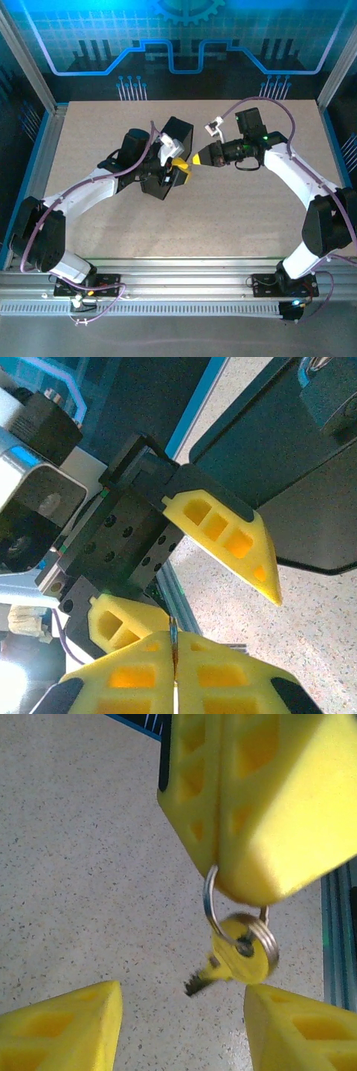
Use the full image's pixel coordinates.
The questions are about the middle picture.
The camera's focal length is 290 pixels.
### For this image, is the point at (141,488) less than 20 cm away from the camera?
Yes

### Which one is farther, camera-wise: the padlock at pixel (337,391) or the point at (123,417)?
point at (123,417)

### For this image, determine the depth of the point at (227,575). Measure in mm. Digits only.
428

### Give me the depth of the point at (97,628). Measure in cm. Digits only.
12.8

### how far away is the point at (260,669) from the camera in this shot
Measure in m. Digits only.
0.067

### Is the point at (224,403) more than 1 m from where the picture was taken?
No

